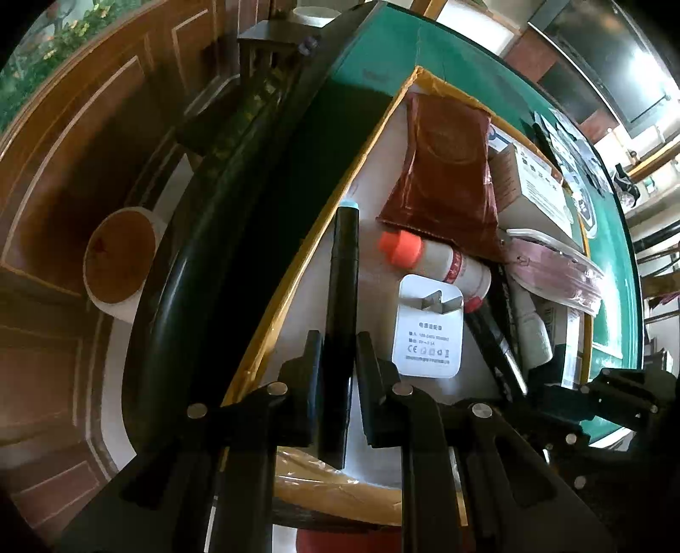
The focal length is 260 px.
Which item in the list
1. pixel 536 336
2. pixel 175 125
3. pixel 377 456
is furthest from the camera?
pixel 175 125

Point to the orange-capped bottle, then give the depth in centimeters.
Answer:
[434,260], 13.3 centimeters

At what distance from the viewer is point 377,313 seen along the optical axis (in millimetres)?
140

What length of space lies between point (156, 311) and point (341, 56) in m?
0.29

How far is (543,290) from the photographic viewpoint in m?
0.12

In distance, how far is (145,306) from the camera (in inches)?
4.93

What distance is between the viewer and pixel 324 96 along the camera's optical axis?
0.19 metres

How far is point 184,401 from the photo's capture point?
11.8 cm

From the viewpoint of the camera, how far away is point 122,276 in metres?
0.46

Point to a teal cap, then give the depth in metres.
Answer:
(348,204), 0.142 metres

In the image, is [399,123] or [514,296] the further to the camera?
[399,123]

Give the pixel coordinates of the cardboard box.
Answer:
(272,315)

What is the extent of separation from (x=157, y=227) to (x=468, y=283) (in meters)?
0.62

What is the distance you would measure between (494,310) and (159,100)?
1.09m

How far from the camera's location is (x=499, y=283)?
0.15 metres

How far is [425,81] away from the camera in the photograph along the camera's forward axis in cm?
18.3

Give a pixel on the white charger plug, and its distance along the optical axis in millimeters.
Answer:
[429, 328], 120 millimeters

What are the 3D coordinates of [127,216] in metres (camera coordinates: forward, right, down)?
(0.483, -0.520, -0.154)

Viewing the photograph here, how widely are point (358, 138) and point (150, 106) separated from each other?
0.91 m

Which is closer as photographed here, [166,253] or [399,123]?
[166,253]

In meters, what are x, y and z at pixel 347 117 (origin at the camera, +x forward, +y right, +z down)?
(0.189, 0.008, -0.134)
